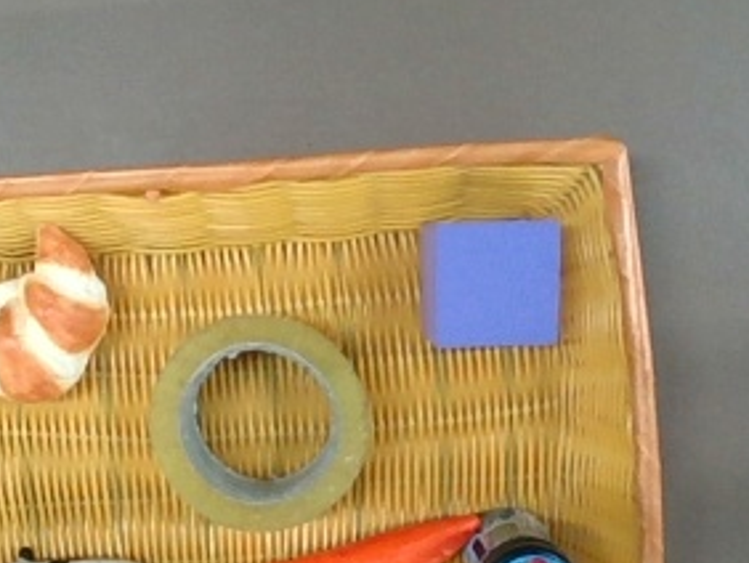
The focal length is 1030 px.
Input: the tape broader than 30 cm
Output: No
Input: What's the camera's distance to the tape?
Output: The tape appears at a camera distance of 53.2 cm.
